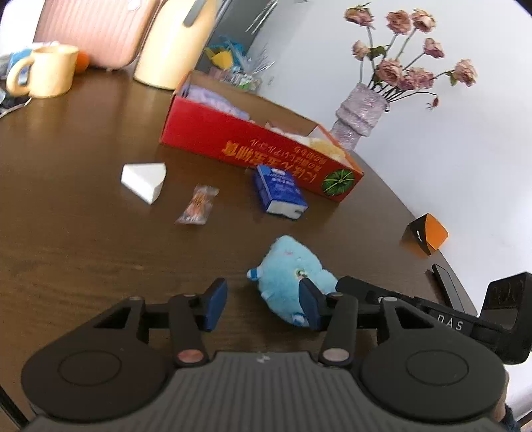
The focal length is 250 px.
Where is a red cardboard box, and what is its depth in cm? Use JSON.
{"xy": [252, 150], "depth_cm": 33.6}
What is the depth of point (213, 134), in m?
0.31
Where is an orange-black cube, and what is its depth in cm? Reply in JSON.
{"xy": [425, 234], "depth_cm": 55.7}
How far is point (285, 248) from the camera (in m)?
0.19
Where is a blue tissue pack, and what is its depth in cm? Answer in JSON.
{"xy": [279, 193], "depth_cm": 30.1}
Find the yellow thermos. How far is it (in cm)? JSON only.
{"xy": [176, 40], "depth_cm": 39.9}
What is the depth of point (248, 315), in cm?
18.5
